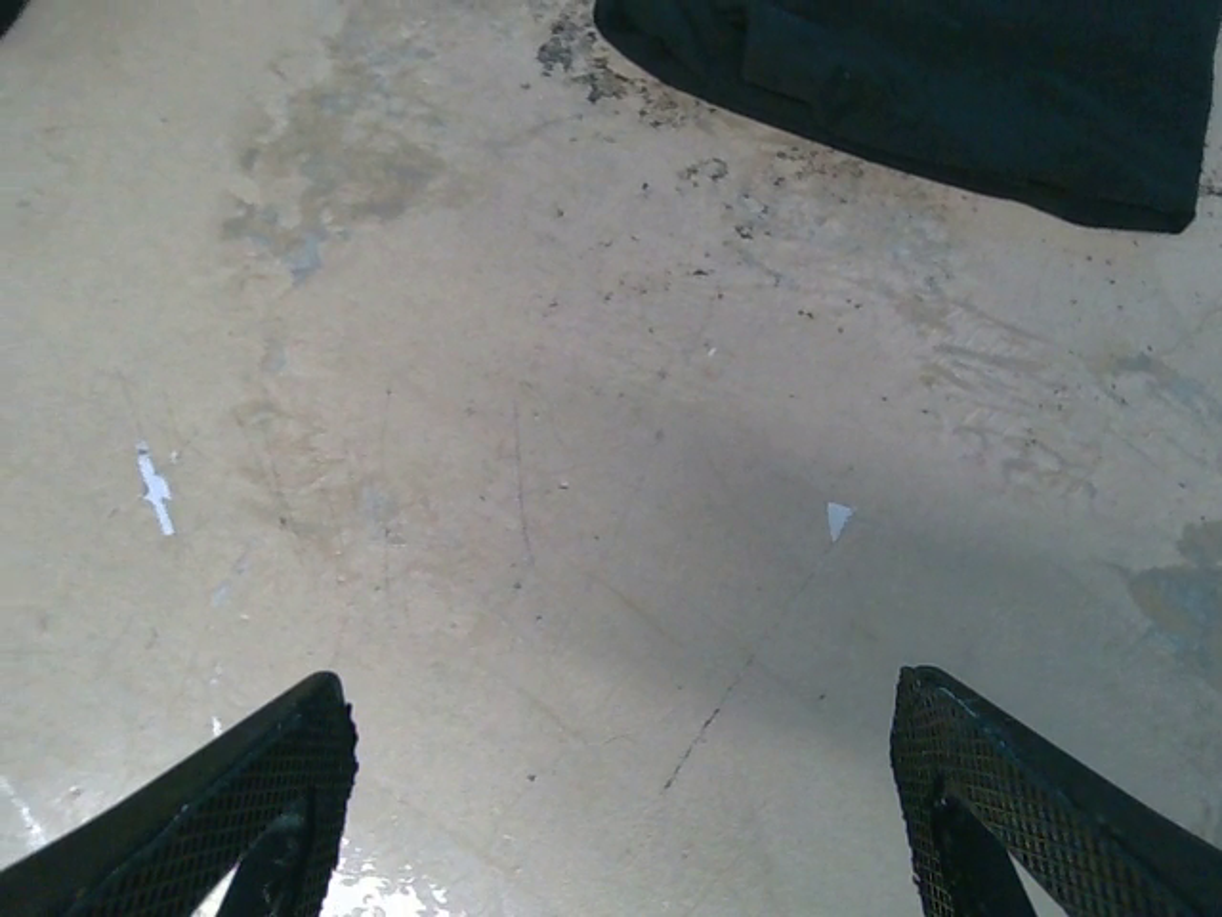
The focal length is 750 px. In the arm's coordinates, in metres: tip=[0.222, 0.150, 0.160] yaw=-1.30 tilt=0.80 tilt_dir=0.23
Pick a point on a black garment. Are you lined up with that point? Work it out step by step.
Black garment: at (1062, 106)
Where the gripper would land if lowered vertically: (607, 701)
Gap right in the image ≈ 0.180 m
Gap up in the image ≈ 0.223 m
Image right, in the arm's axes = (cos(yaw), sin(yaw)) = (cos(-1.30), sin(-1.30)) = (0.267, -0.964)
Image up, in the arm's axes = (-sin(yaw), cos(yaw)) = (0.964, 0.267)
Move = gap right * image right + gap up * image up = 0.180 * (0.267, -0.964) + 0.223 * (0.964, 0.267) = (0.263, -0.114) m
Goal = tip + move = (0.222, 0.150) + (0.263, -0.114) = (0.485, 0.036) m
Length of the move = sqrt(0.263^2 + (-0.114)^2) = 0.287 m
Lined up (within 0.02 m)? 0.287 >= 0.02, so no
